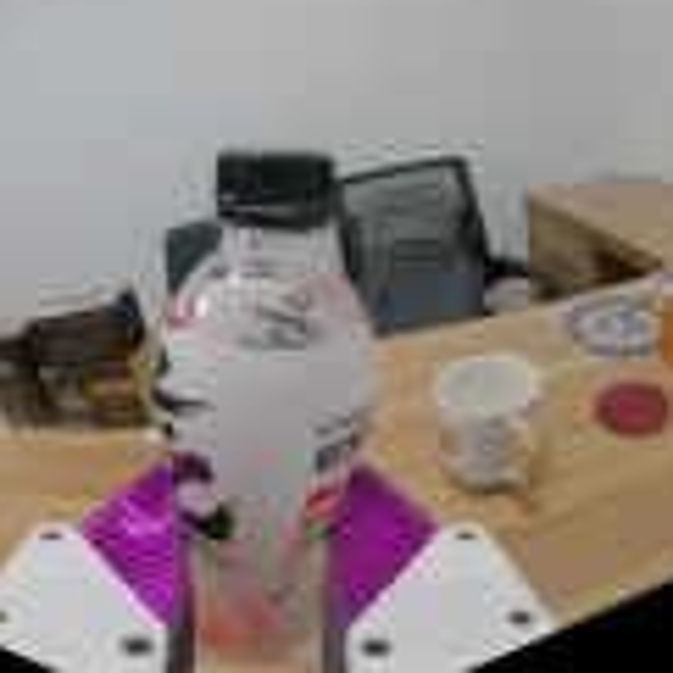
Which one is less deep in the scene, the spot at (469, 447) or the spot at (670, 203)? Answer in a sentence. Of the spot at (670, 203) and the spot at (469, 447), the one nearer the lens is the spot at (469, 447).
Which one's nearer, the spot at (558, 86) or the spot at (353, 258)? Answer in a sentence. Out of the spot at (558, 86) and the spot at (353, 258), closest to the camera is the spot at (353, 258).
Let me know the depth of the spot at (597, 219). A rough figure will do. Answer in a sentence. The distance from the camera to the spot at (597, 219) is 3 feet.
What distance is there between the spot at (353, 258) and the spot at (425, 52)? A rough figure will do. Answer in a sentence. From the spot at (353, 258) to the spot at (425, 52) it is 3 feet.
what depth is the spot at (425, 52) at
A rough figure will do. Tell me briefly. The spot at (425, 52) is at a depth of 5 feet.
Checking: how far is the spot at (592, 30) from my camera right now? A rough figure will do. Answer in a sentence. Along the camera's viewing axis, the spot at (592, 30) is 4 feet out.
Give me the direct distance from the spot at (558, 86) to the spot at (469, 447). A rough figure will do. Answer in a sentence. A string stretched from the spot at (558, 86) to the spot at (469, 447) would measure 6 feet.
